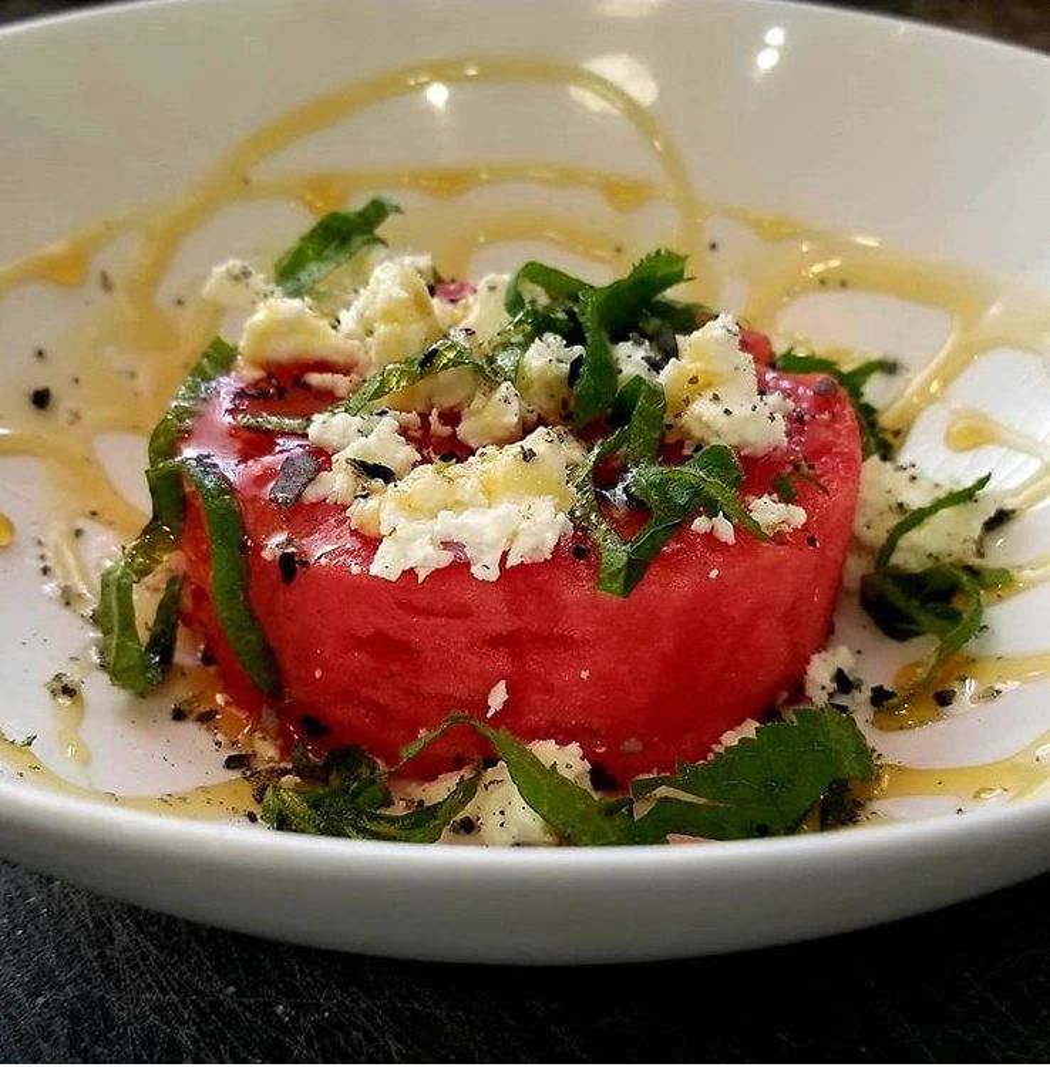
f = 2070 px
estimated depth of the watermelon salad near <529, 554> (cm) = 25.8
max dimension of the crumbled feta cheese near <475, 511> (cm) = 2.9
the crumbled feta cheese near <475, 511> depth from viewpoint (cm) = 26.1
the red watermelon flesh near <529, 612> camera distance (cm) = 26.3
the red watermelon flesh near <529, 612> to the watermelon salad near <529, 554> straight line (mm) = 9
